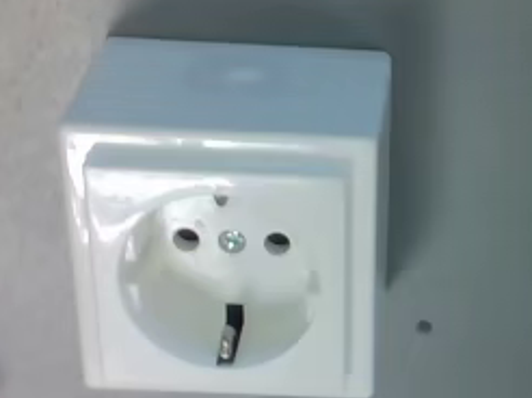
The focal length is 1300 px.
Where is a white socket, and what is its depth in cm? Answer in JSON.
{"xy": [223, 165], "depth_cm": 25.1}
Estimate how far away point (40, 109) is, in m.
0.295
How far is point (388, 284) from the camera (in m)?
0.316
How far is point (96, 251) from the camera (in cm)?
25.8
